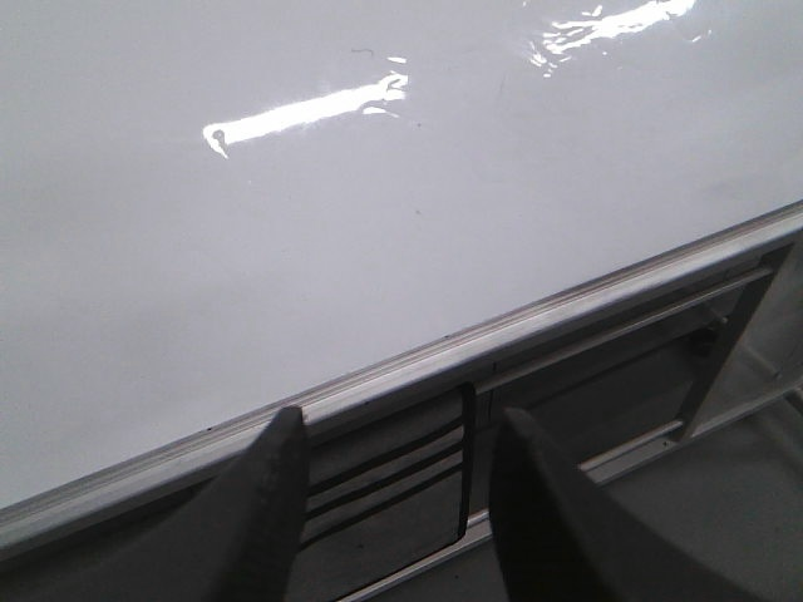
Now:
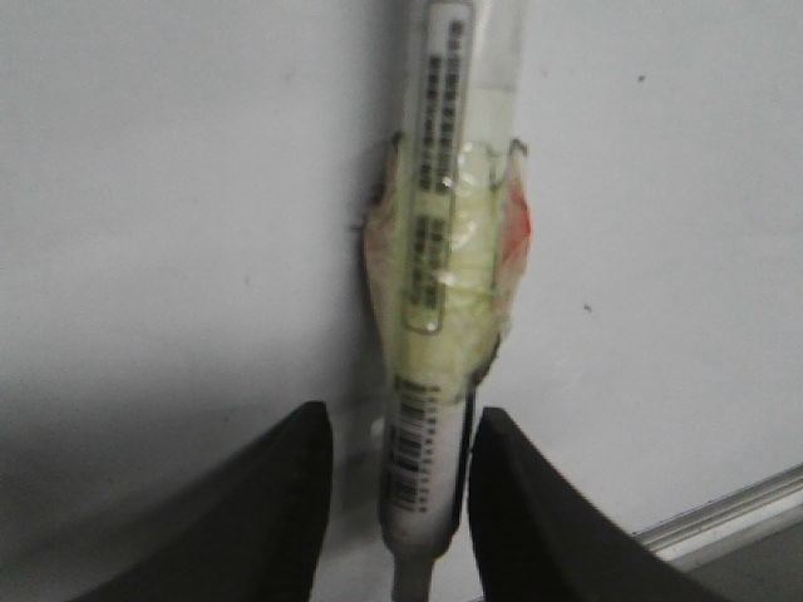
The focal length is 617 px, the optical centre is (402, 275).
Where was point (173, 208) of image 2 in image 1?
[263, 171]
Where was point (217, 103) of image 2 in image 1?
[276, 139]
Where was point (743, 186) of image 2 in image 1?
[464, 163]
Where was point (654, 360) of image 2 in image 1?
[448, 237]
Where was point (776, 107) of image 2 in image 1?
[467, 133]
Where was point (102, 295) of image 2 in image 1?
[242, 201]
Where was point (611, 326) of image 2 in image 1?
[425, 220]
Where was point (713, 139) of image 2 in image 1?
[446, 146]
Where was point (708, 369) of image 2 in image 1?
[474, 243]
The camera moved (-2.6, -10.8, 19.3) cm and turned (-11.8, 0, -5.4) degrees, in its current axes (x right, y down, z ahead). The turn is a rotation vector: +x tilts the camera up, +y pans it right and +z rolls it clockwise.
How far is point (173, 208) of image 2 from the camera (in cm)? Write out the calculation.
Same point in image 1: (263, 171)
Lens distortion: small
Corrected for the turn = (263, 171) rotated by (11.8, 0, 5.4) degrees = (272, 20)
Shift in y = 20 - 208 = -188 px
Pixels from centre = 20 - 275 = -255 px
Depth = (focal length × move down - pixels from centre × move ahead) / shift = (617 × (-10.8) - (-255) × 19.3) / (-188) = (-6663.6 - (-4921.5)) / (-188) = -1742.1 / (-188) = 9.3 cm
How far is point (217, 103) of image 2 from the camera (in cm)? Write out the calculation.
Same point in image 1: (276, 139)
Lens distortion: small
Corrected for the turn = (276, 139) rotated by (11.8, 0, 5.4) degrees = (287, -15)
Shift in y = -15 - 103 = -118 px
Pixels from centre = -15 - 275 = -290 px
Depth = (focal length × move down - pixels from centre × move ahead) / shift = (617 × (-10.8) - (-290) × 19.3) / (-118) = (-6663.6 - (-5597)) / (-118) = -1066.6 / (-118) = 9.0 cm
